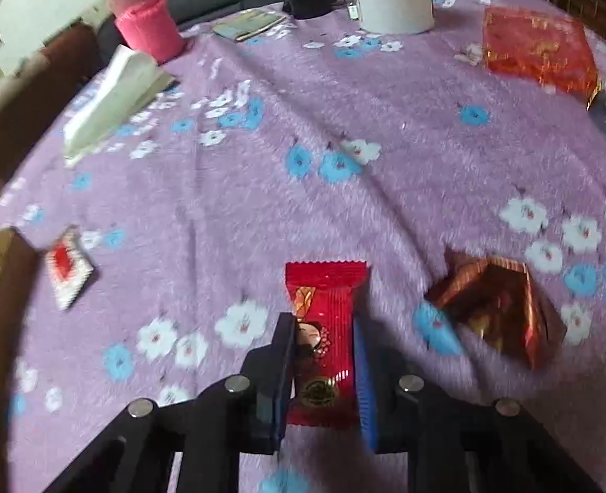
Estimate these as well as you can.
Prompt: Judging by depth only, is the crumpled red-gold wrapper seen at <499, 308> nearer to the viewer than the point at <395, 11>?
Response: yes

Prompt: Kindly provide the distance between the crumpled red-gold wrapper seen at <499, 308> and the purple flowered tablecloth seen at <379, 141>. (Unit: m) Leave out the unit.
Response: 0.125

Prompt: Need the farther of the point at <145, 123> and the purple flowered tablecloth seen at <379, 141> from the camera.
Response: point at <145, 123>

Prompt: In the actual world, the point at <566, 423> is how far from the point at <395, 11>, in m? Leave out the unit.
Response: 0.344

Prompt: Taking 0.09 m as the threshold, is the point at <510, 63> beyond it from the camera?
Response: yes

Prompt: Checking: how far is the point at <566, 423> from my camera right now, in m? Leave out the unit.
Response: 0.080

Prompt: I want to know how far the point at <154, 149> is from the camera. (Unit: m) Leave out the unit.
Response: 0.241

